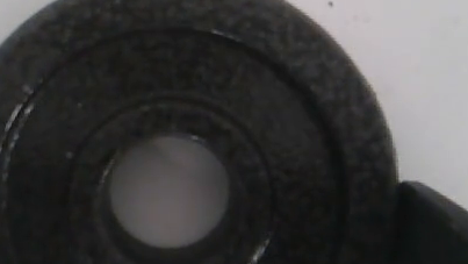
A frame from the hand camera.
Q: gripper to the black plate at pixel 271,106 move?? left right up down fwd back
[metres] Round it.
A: 0.02 to the right, 0.03 up, 0.00 back
